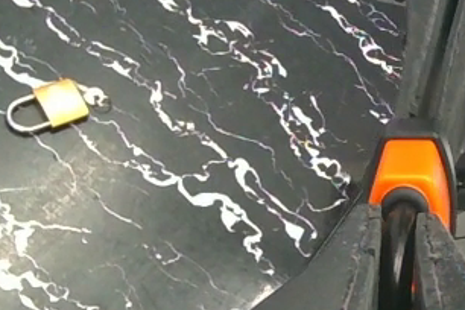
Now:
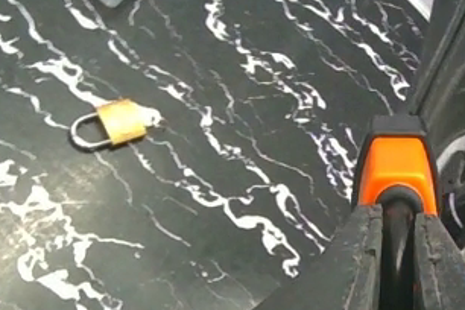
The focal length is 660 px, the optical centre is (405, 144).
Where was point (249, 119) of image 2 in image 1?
[203, 92]
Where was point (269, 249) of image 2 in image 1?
[229, 227]
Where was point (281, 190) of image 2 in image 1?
[240, 164]
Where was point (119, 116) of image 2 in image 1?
[59, 97]
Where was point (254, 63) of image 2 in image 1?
[207, 32]
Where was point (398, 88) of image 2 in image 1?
[368, 51]
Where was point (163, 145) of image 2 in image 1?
[109, 124]
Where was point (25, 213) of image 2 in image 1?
out of view
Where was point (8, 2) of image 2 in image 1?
out of view
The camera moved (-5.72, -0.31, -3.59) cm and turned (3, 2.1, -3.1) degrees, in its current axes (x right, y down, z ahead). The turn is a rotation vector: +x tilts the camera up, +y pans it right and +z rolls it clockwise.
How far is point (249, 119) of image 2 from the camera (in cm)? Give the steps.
Match in image 1: (203, 92)
Lens distortion: small
Without the rotation = (203, 92) rotated by (-3, -2.1, 3.1) degrees = (179, 115)
Disparity in x = 179 - 249 = -70 px
Pixels from centre = 179 - 405 = -226 px
Depth = (focal length * move right - pixels from centre * move ahead) / disparity = (660 * (-5.72) - (-226) * (-3.59)) / (-70) = (-3775.2 - 811.34) / (-70) = -4586.54 / (-70) = 65.5 cm
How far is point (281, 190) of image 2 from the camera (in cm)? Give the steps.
Match in image 1: (240, 164)
Lens distortion: small
Without the rotation = (240, 164) rotated by (-3, -2.1, 3.1) degrees = (212, 189)
Disparity in x = 212 - 281 = -69 px
Pixels from centre = 212 - 405 = -193 px
Depth = (focal length * move right - pixels from centre * move ahead) / disparity = (660 * (-5.72) - (-193) * (-3.59)) / (-69) = (-3775.2 - 692.87) / (-69) = -4468.07 / (-69) = 64.8 cm
